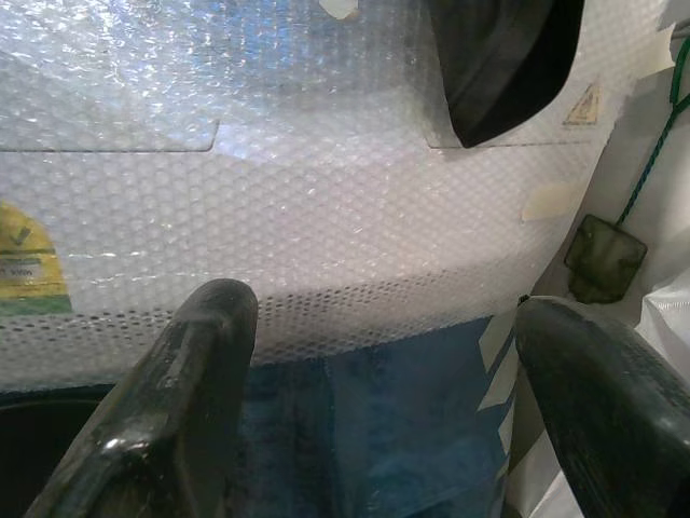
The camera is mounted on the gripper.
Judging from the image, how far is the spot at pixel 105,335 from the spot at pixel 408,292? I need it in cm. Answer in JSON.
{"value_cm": 23.0}
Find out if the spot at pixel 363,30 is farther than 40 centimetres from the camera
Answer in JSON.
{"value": false}
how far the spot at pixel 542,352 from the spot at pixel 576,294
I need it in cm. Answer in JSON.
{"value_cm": 52.2}
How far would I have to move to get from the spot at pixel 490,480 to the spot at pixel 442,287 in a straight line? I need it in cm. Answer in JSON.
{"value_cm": 29.0}
